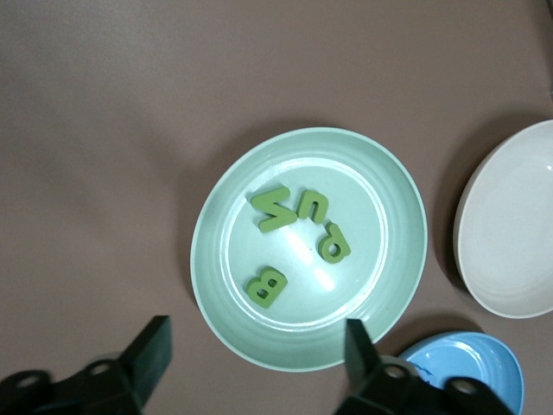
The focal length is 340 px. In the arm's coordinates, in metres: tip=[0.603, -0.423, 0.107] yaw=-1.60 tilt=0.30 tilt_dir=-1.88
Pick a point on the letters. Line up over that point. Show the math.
Letters: pixel (268, 288)
Spot straight below the gripper: (228, 269)
Gap right in the picture ≈ 0.031 m
Gap up in the picture ≈ -0.019 m
Picture right, in the arm's axes = (cos(yaw), sin(yaw)) = (cos(-1.60), sin(-1.60)) = (-0.029, -1.000)
Picture up, in the arm's axes = (-sin(yaw), cos(yaw)) = (1.000, -0.029)
Move = gap right * picture right + gap up * picture up = 0.031 * (-0.029, -1.000) + (-0.019) * (1.000, -0.029) = (-0.020, -0.030) m
Target = tip + move = (0.603, -0.423) + (-0.020, -0.030) = (0.583, -0.453) m
Length of the move = sqrt((-0.020)^2 + (-0.030)^2) = 0.036 m
Lined up to begin with (within 0.02 m)? 0.036 >= 0.02, so no
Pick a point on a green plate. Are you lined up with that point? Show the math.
Green plate: pixel (206, 260)
Spot straight below the gripper: (228, 269)
Gap right in the picture ≈ -0.017 m
Gap up in the picture ≈ 0.011 m
Picture right, in the arm's axes = (cos(yaw), sin(yaw)) = (cos(-1.60), sin(-1.60)) = (-0.029, -1.000)
Picture up, in the arm's axes = (-sin(yaw), cos(yaw)) = (1.000, -0.029)
Move = gap right * picture right + gap up * picture up = -0.017 * (-0.029, -1.000) + 0.011 * (1.000, -0.029) = (0.011, 0.017) m
Target = tip + move = (0.603, -0.423) + (0.011, 0.017) = (0.614, -0.406) m
Length of the move = sqrt(0.011^2 + 0.017^2) = 0.02025 m
Lined up (within 0.02 m)? 0.02025 >= 0.02, so no
